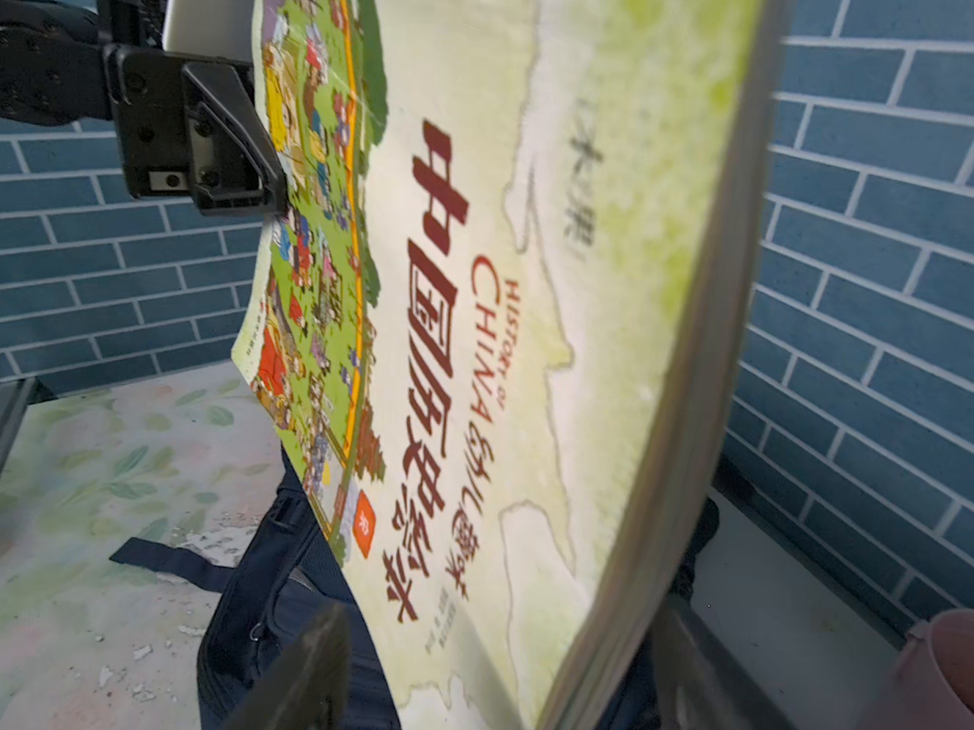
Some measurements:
Up-down offset from the TCP line to the book, per the wrist camera (cm)? No need to be exact. Answer: 9 centimeters up
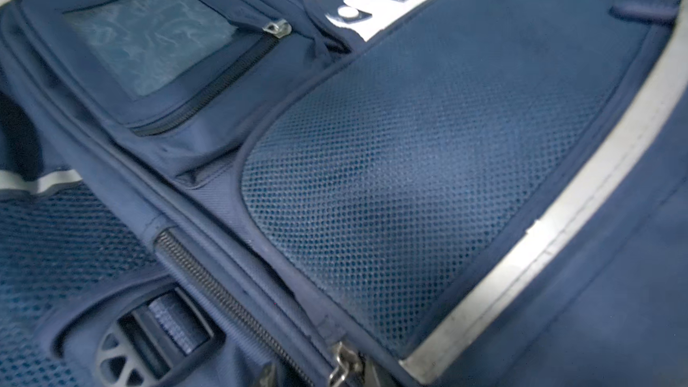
Up-down offset from the TCP line to the strap @ (602,173), per the wrist camera (cm)? No need to be exact. Answer: 6 centimeters up
